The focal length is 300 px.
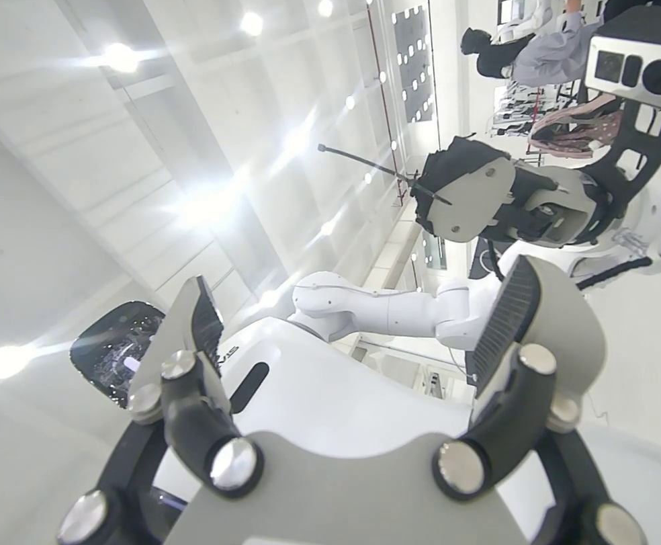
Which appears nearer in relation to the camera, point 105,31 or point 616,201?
point 616,201

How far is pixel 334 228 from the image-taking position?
6621 millimetres

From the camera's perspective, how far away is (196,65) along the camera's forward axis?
432.6cm

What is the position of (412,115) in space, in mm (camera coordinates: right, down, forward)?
(2047, -3912, 7020)

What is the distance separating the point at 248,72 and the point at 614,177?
19.038ft

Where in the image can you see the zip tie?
(368,164)

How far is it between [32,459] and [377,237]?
669.9cm

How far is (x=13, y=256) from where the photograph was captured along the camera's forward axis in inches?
164.80

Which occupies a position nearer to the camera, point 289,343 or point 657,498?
point 657,498

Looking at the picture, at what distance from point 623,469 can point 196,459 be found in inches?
14.21

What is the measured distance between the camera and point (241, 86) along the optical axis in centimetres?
477.2

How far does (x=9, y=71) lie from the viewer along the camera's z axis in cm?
353.3

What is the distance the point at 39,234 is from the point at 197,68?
314.2cm

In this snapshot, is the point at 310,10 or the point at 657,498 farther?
the point at 310,10

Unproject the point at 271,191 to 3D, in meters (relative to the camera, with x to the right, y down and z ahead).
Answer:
(-1.065, -1.519, 5.503)

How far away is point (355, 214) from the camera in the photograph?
6.858 metres

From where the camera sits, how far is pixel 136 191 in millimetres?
4569

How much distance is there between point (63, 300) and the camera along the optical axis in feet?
15.084
